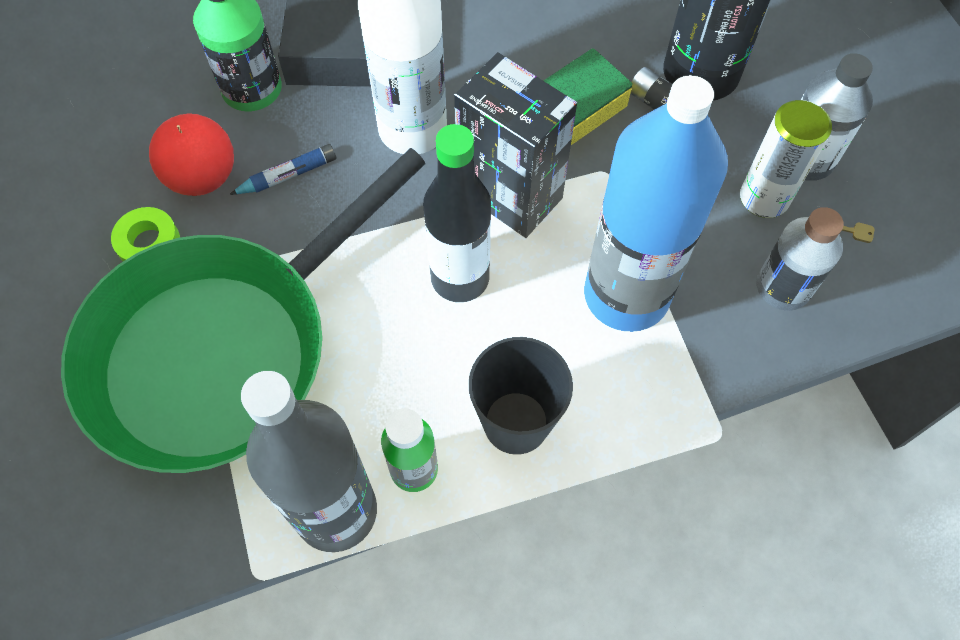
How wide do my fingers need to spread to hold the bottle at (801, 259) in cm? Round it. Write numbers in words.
five centimetres
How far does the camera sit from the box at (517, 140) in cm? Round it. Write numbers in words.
eighty-two centimetres
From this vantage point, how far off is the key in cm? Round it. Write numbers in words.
ninety-five centimetres
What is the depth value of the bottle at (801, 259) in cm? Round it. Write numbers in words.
eighty-four centimetres
